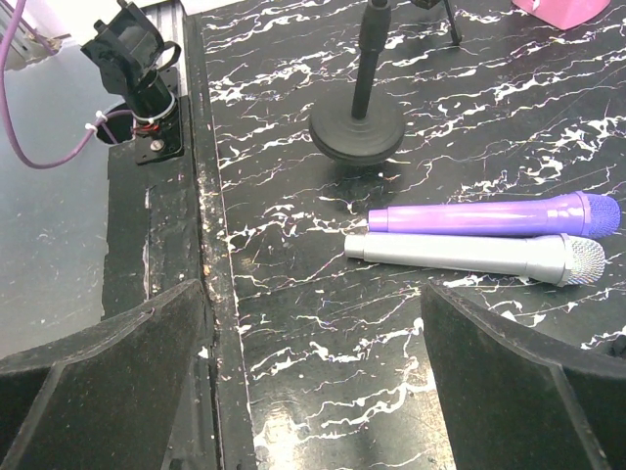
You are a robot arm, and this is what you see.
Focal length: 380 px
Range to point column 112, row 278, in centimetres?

45.0 centimetres

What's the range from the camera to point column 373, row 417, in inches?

13.2 inches

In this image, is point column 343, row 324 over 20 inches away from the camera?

no

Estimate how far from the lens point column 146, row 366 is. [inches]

4.0 inches

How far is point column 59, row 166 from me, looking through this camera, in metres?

0.565 metres

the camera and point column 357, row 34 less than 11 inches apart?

no

